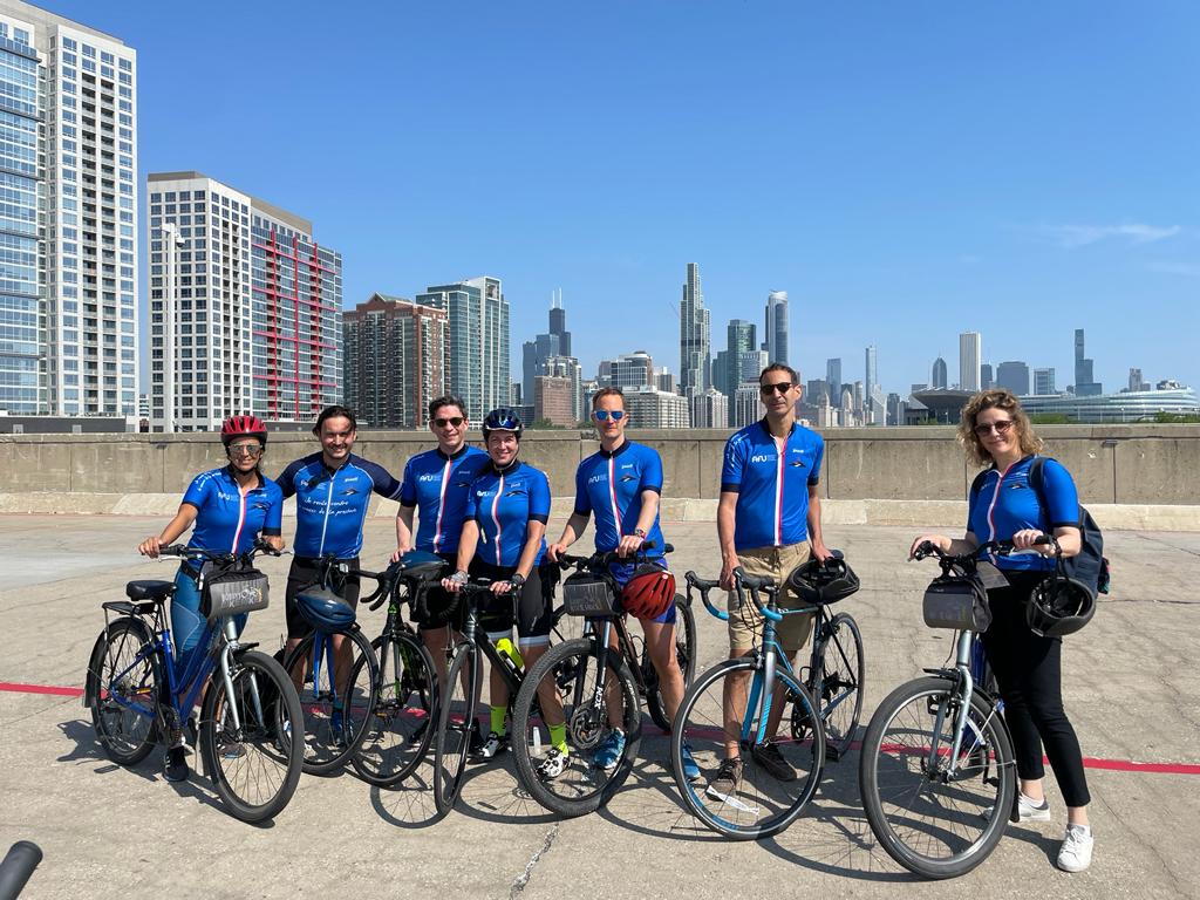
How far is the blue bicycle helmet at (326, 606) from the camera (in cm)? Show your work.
Edge pixels: (296, 595), (352, 626)
True size ≈ 31.7 cm
Apparent size = √((352 - 296)² + (626 - 595)²) = 64 px
Focal length ≈ 880 px
Depth = focal length × true size / apparent size = 880 × 31.7 / 64 = 435.9 cm
